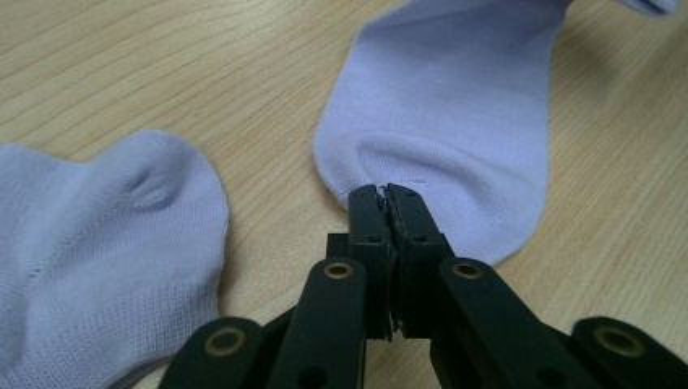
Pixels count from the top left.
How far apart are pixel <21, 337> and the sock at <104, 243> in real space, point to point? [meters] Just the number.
0.027

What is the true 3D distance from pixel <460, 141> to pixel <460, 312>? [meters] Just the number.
0.067

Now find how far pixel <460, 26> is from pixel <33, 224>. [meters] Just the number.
0.162

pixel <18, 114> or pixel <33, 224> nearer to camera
pixel <33, 224>

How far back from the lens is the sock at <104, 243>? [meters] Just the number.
0.098

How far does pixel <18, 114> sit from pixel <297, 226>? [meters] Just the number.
0.106

